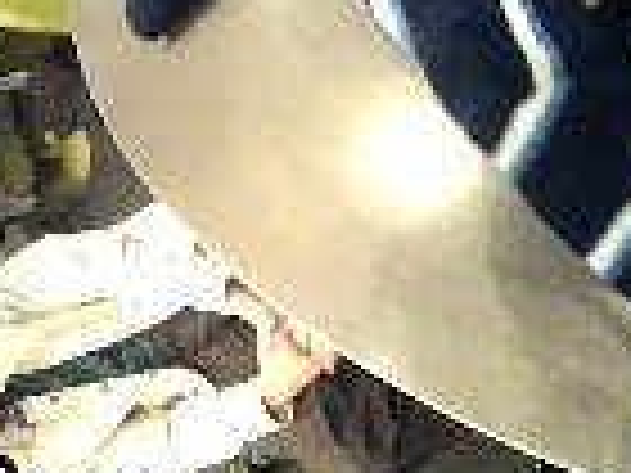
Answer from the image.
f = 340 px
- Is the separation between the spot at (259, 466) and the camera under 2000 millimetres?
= yep
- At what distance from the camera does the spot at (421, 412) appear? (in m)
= 0.471
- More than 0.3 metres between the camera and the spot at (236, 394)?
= yep
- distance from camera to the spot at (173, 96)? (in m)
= 0.157
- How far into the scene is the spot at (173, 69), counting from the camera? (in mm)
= 154
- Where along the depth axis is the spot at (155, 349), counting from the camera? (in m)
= 0.602
